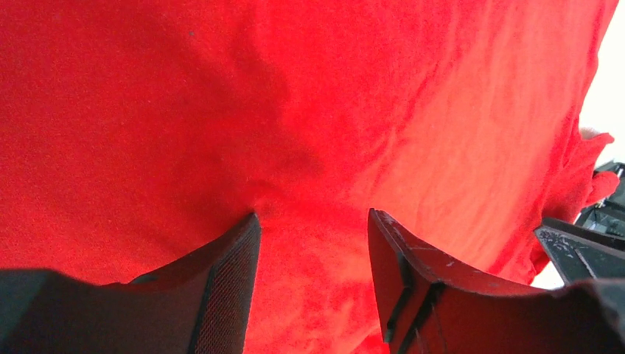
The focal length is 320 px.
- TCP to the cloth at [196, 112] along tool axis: 1.2 cm
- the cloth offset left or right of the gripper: Left: 4.5 cm
